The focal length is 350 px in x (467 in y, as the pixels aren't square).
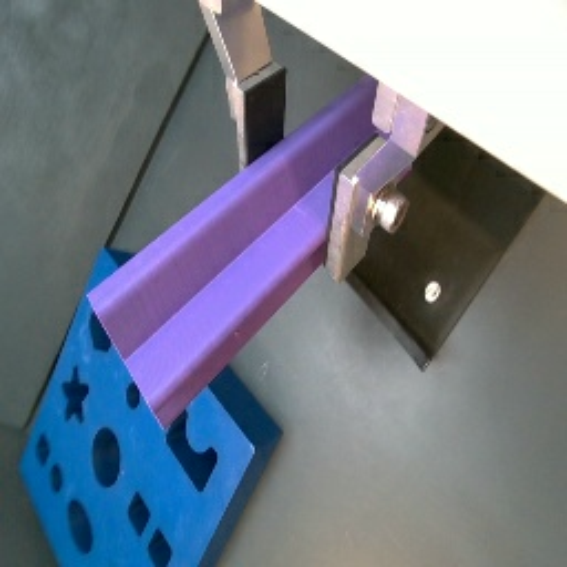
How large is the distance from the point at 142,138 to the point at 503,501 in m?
0.41

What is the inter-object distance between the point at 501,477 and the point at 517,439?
2.2cm

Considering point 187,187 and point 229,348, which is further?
point 187,187

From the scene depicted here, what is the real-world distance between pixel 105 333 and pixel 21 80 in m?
0.21

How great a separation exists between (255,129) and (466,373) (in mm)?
201

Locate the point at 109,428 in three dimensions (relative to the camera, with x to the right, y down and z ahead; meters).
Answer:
(-0.168, 0.108, 0.347)

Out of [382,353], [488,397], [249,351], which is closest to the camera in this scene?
[488,397]

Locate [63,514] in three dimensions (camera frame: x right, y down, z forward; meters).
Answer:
(-0.223, 0.180, 0.359)

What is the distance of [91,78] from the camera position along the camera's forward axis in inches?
14.11

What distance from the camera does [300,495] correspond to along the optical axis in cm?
29.6

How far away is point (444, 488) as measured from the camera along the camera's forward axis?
24.8 cm

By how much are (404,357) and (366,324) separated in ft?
0.11

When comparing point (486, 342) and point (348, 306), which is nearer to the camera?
point (486, 342)

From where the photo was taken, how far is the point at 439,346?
9.80 inches

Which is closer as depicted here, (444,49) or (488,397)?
(444,49)

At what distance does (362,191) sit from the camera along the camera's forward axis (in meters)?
0.11

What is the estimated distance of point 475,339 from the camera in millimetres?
245

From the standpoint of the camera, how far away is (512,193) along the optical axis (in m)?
0.21

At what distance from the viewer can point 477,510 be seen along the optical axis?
23.8 centimetres

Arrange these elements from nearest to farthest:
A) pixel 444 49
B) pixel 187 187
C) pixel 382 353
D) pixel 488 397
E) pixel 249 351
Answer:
pixel 444 49 < pixel 488 397 < pixel 382 353 < pixel 249 351 < pixel 187 187

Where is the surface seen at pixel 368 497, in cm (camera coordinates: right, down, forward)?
(7.2, 12.5, 27.1)

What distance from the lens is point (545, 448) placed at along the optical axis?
8.78 inches

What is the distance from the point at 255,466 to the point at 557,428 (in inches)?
8.32
